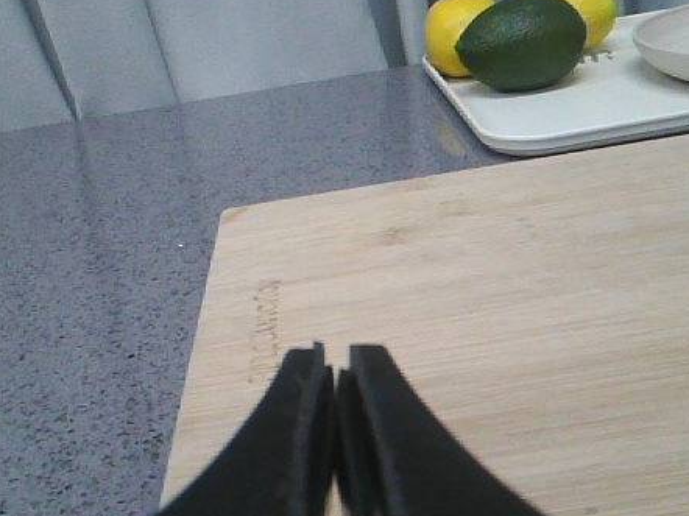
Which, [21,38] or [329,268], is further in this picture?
[21,38]

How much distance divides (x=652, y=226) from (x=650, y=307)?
0.061 meters

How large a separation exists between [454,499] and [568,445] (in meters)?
0.133

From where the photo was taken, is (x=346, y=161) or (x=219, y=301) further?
(x=346, y=161)

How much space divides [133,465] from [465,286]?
0.127m

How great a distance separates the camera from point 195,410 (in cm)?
23.4

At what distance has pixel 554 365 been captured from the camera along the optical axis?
0.748 ft

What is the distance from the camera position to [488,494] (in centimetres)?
7.7

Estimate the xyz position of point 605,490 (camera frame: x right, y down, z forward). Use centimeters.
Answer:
(6.1, 5.4, 18.4)

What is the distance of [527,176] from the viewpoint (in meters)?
0.361

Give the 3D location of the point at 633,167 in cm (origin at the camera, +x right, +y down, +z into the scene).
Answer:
(13.3, -4.2, 35.3)

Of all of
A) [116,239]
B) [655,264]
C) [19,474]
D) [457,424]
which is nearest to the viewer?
[457,424]

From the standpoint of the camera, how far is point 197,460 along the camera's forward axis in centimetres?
21.4

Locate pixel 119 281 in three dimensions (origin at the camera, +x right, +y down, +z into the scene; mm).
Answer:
(-107, 11, 363)

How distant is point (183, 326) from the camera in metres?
0.314

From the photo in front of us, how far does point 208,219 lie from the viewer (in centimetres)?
41.7

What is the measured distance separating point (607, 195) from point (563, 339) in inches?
4.45

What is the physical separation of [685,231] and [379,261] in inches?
4.55

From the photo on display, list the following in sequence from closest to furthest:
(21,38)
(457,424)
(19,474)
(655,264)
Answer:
(457,424) → (19,474) → (655,264) → (21,38)

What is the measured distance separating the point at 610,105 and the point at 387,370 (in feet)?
1.368

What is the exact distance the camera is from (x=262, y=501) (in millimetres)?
75

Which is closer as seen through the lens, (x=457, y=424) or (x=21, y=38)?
(x=457, y=424)

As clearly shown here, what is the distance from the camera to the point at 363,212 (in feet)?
1.143
